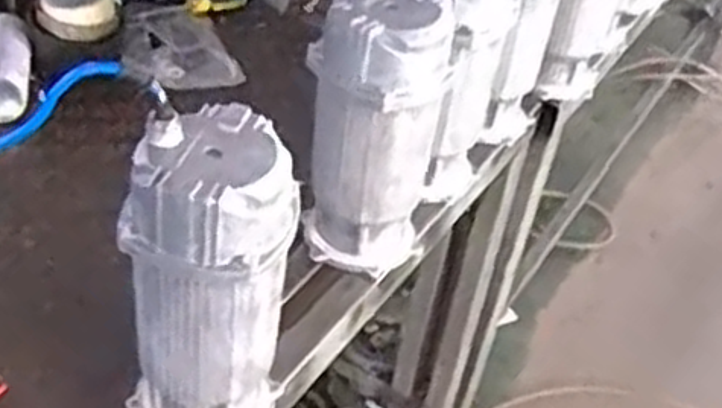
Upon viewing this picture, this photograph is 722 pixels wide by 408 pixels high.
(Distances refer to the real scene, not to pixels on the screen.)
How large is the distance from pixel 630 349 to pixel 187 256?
1.83 m

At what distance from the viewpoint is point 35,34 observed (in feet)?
4.16

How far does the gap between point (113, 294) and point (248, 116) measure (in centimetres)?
39.4

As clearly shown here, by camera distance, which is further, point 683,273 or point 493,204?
point 683,273

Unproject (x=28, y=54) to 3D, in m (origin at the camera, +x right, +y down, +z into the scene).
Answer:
(-0.422, -0.190, 1.268)

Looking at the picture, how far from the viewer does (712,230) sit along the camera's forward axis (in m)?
2.70

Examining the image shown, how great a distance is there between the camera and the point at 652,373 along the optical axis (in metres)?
2.34

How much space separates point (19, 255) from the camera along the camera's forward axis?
1.10 m

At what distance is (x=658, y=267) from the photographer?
258.1cm

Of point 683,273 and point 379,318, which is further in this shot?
point 683,273

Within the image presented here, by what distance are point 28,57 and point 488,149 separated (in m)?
0.61

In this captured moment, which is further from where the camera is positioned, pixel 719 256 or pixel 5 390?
pixel 719 256

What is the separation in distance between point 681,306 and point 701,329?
75 mm

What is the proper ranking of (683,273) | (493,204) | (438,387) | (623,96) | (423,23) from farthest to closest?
1. (623,96)
2. (683,273)
3. (438,387)
4. (493,204)
5. (423,23)

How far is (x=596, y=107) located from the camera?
286.8cm

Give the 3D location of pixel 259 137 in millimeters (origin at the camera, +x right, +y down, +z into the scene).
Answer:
(-80, -52, 791)

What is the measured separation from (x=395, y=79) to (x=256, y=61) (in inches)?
20.27

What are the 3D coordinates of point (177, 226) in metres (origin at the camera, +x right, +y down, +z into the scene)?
(-0.137, 0.016, 0.743)

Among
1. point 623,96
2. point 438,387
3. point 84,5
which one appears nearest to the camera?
point 84,5

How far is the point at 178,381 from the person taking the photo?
851 millimetres

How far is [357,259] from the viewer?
1111mm

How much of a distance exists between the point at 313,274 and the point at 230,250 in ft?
1.25

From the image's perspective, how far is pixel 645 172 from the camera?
276.6cm
